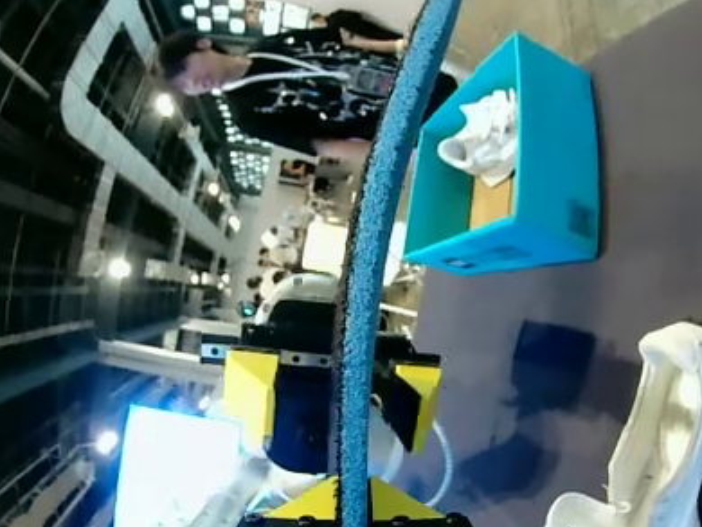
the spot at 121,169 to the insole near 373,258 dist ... 7.17 m
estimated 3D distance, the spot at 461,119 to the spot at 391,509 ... 0.71 m
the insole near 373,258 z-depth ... 0.08 m
